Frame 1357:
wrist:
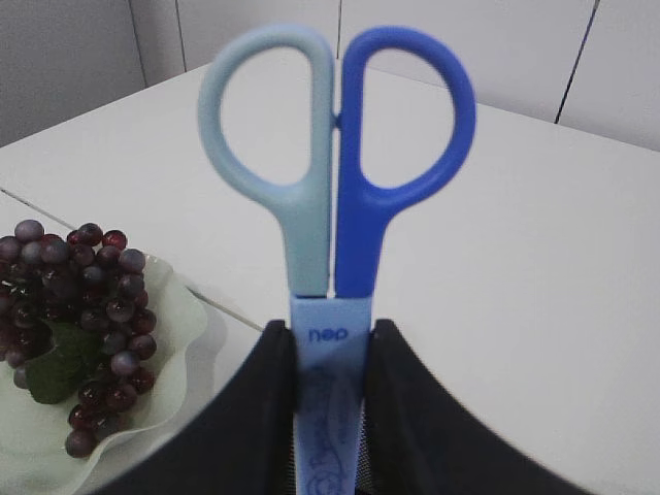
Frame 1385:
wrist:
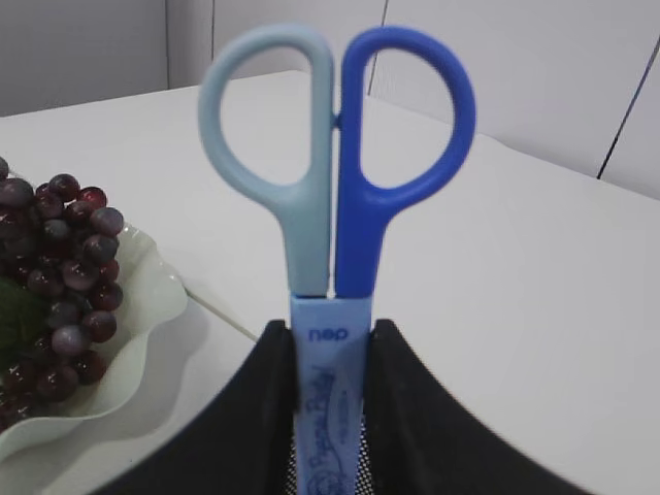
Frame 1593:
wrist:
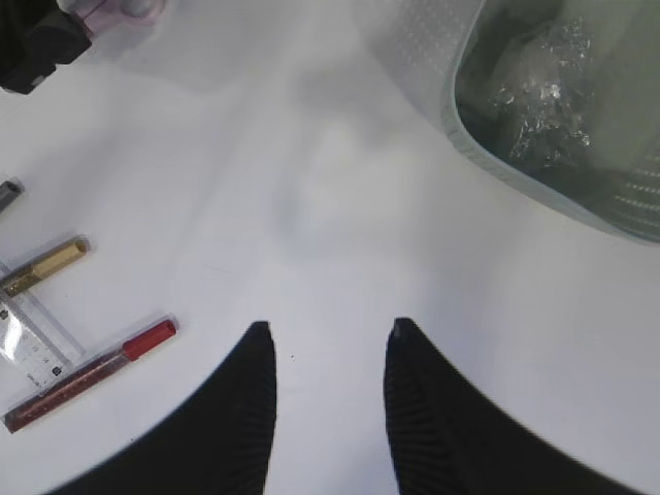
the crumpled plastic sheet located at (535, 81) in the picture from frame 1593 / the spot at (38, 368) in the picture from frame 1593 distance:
0.361 m
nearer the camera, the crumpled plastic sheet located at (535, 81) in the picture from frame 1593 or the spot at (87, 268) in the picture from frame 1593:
The crumpled plastic sheet located at (535, 81) in the picture from frame 1593
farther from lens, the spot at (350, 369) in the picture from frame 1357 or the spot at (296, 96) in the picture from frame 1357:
The spot at (296, 96) in the picture from frame 1357
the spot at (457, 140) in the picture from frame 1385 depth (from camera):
0.102 m
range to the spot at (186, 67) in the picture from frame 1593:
0.332 m
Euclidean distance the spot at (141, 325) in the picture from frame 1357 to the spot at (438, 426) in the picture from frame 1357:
0.335 m
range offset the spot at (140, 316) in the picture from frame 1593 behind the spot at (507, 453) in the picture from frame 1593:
0.273 m
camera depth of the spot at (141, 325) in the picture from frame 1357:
0.369 m
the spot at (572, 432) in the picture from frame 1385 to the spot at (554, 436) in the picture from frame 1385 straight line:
0.015 m
